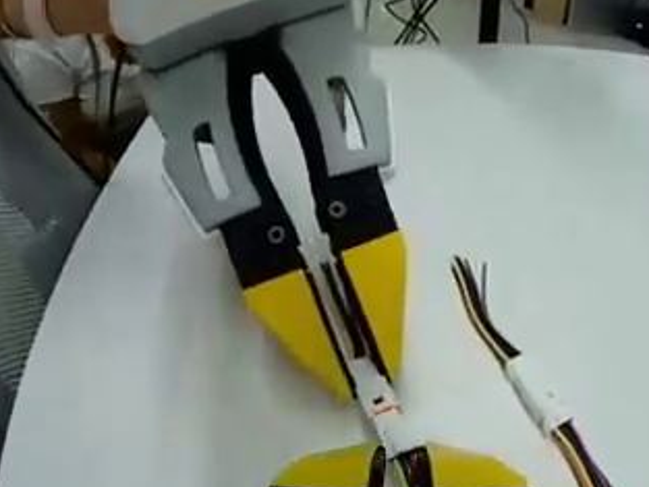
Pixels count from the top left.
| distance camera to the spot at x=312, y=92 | 132 mm |
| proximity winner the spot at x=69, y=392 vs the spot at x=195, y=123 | The spot at x=195, y=123 |
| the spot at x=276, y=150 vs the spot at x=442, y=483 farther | The spot at x=276, y=150 |
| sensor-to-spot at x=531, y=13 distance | 4115 mm |
